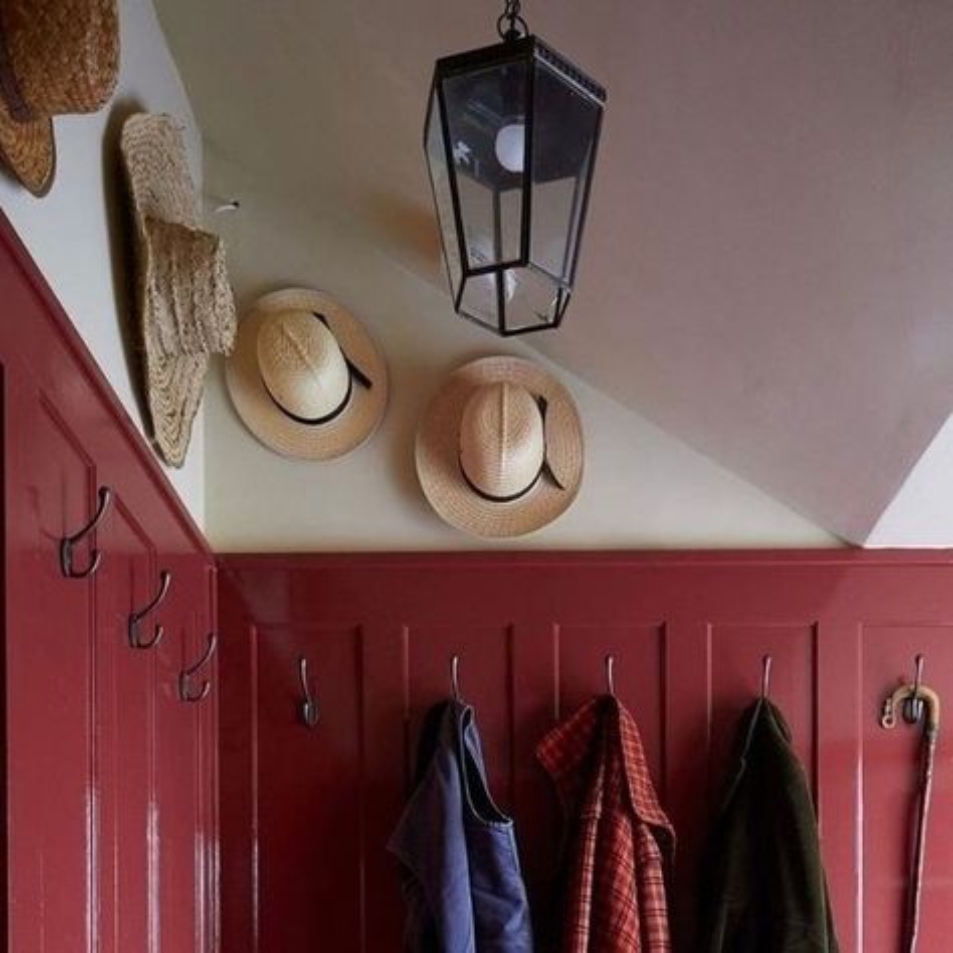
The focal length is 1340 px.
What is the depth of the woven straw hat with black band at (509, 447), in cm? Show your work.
Opposite edges: (499, 354), (499, 540)
True size ≈ 32.1 cm
Size in pixels = 540 - 354 = 186 px
Distance from the camera = focal length * true size / size in pixels = 1340 * 32.1 / 186 = 231.3 cm
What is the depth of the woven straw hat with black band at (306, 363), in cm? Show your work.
Opposite edges: (306, 288), (306, 461)
True size ≈ 29.9 cm
Size in pixels = 461 - 288 = 173 px
Distance from the camera = focal length * true size / size in pixels = 1340 * 29.9 / 173 = 231.6 cm
